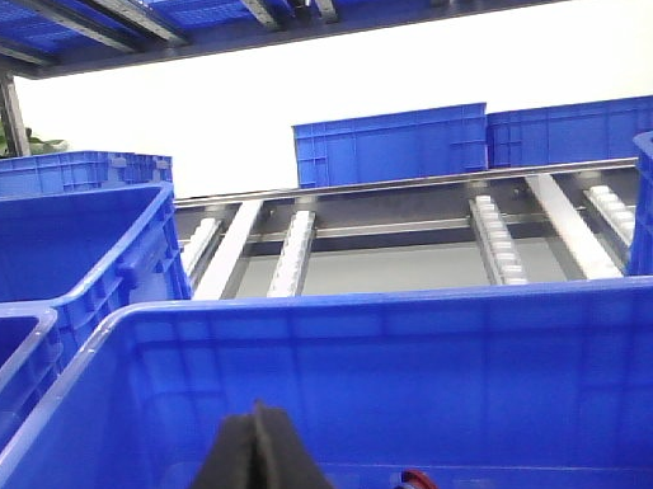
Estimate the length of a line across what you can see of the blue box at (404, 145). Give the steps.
Actual size ≈ 41.8 cm
Edges: (297, 157), (486, 136)
Apparent size = sqrt((486 - 297)^2 + (157 - 136)^2) = 190 px
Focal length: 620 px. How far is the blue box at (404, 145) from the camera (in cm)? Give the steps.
Distance from the camera = focal length * actual size / apparent size = 620 * 41.8 / 190 = 136.4 cm
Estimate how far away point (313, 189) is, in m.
1.142
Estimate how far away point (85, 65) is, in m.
2.148
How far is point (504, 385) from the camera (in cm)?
46.5
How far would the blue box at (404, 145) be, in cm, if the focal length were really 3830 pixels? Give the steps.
Distance from the camera = focal length * actual size / apparent size = 3830 * 41.8 / 190 = 842.6 cm
